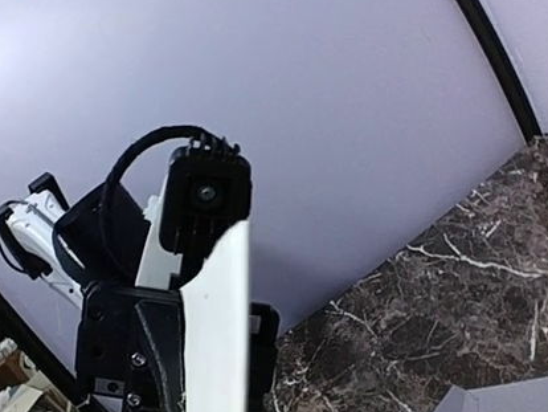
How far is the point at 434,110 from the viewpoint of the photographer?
2.554 feet

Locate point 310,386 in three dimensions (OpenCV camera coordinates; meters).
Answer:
(0.053, 0.246, 0.590)

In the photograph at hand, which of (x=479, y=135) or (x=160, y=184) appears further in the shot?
(x=479, y=135)

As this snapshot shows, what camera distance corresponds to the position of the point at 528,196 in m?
0.643

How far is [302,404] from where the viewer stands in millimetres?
563

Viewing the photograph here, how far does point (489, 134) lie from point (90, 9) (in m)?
0.749

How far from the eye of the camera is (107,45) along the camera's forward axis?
0.647 metres

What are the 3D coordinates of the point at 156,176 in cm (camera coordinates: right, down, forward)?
(-18.2, -4.6, 69.0)

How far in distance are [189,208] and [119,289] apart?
2.09 inches

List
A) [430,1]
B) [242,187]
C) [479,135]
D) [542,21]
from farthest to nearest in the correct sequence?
[479,135] → [430,1] → [542,21] → [242,187]

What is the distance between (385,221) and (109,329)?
65.3 cm

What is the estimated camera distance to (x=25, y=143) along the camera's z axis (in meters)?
0.647

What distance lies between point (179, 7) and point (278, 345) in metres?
0.568

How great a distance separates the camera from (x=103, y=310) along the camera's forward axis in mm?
206

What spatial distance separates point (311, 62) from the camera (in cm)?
71.8

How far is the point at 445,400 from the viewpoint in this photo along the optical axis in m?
0.433

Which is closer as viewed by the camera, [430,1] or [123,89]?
[123,89]

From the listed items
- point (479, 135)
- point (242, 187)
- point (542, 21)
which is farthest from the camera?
point (479, 135)

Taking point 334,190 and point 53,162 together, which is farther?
point 334,190

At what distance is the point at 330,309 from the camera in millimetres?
729

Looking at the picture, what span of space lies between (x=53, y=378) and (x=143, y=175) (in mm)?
412

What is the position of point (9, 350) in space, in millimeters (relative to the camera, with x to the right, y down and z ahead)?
(-728, 406, 1070)

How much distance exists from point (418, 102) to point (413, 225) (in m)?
0.222
